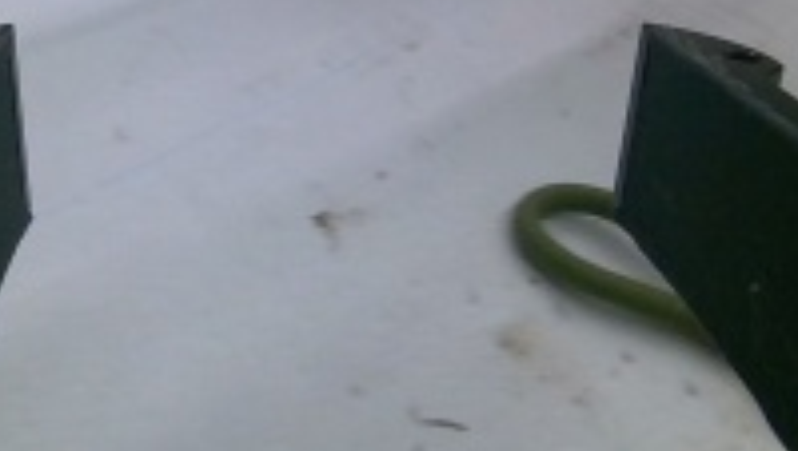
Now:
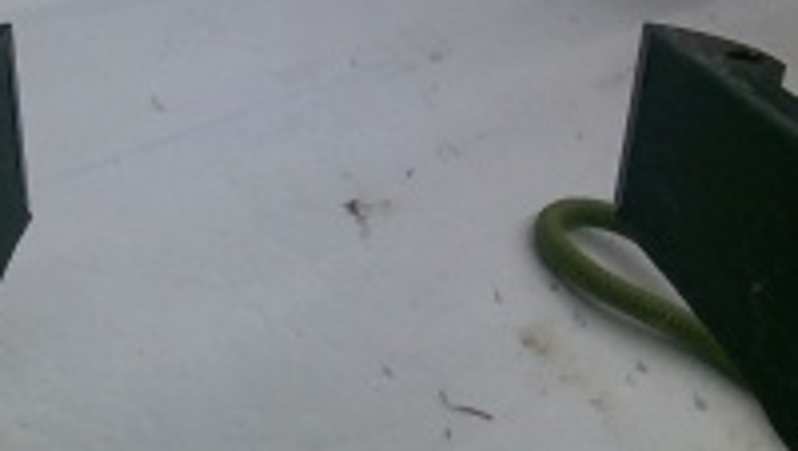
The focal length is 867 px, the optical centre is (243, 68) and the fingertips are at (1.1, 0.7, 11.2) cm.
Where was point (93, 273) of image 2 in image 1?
[59, 318]
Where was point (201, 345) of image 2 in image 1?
[166, 382]
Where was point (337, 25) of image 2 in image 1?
[307, 25]
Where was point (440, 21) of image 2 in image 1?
[416, 7]
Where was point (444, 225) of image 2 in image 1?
[418, 227]
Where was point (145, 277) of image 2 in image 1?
[110, 317]
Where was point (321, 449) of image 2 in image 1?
out of view
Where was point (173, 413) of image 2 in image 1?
out of view
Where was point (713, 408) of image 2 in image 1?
[705, 393]
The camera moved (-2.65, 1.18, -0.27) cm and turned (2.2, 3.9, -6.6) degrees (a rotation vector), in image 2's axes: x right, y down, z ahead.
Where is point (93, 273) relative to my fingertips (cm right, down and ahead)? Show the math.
Match in image 1: (59, 318)
Lens distortion: small
Corrected for the turn = (59, 318) rotated by (-2.2, -3.9, 6.6) degrees = (-37, 332)
Parallax in x = -37 - 93 = -130 px
Pixels from centre = -37 - 243 = -280 px
Depth = (focal length · move right - pixels from centre · move ahead) / parallax = (867 · (-2.65) - (-280) · (-0.27)) / (-130) = (-2297.55 - 75.6) / (-130) = -2373.15 / (-130) = 18.3 cm
Right of the camera = (x - centre x) · depth / focal length = (93 - 243) · 18.3 / 867 = -3.2 cm
Down from the camera = (y - centre y) · depth / focal length = (273 - 68) · 18.3 / 867 = 4.3 cm
From the fingertips = (right, down, depth) - fingertips = (-3.2, 4.3, 18.3) - (1.1, 0.7, 11.2) = (-4.3, 3.6, 7.1) cm
Would closing now pinch that exact spot? no
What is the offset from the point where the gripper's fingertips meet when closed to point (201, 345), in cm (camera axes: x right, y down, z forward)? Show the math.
Match in image 1: (166, 382)
Lens distortion: small
Corrected for the turn = (166, 382) rotated by (-2.2, -3.9, 6.6) degrees = (66, 409)
Parallax in x = 66 - 201 = -135 px
Pixels from centre = 66 - 243 = -177 px
Depth = (focal length · move right - pixels from centre · move ahead) / parallax = (867 · (-2.65) - (-177) · (-0.27)) / (-135) = (-2297.55 - 47.79) / (-135) = -2345.34 / (-135) = 17.4 cm
Right of the camera = (x - centre x) · depth / focal length = (201 - 243) · 17.4 / 867 = -0.8 cm
Down from the camera = (y - centre y) · depth / focal length = (345 - 68) · 17.4 / 867 = 5.6 cm
From the fingertips = (right, down, depth) - fingertips = (-0.8, 5.6, 17.4) - (1.1, 0.7, 11.2) = (-1.9, 4.9, 6.2) cm
Would closing now pinch that exact spot? no
